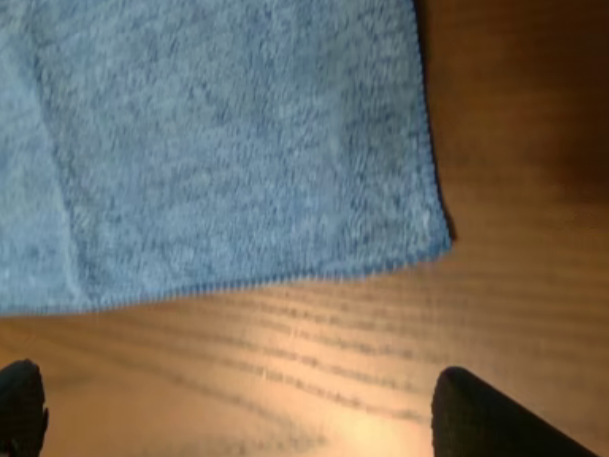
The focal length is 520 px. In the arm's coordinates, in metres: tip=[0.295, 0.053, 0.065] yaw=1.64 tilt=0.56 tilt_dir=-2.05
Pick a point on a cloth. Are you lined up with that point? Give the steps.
Cloth: pixel (135, 105)
Spot straight below the gripper: (351, 295)
Error right in the picture ≈ -0.084 m
Error up in the picture ≈ 0.061 m
Picture right, in the arm's axes = (cos(yaw), sin(yaw)) = (cos(1.64), sin(1.64)) = (-0.069, 0.998)
Picture up, in the arm's axes = (-sin(yaw), cos(yaw)) = (-0.998, -0.069)
Move = error right · picture right + error up · picture up = -0.084 · (-0.069, 0.998) + 0.061 · (-0.998, -0.069) = (-0.055, -0.088) m
New position = tip + move = (0.295, 0.053) + (-0.055, -0.088) = (0.240, -0.035) m
Length of the move = √((-0.055)² + (-0.088)²) = 0.104 m
Lined up (within 0.02 m)? 0.104 ≥ 0.02, so no
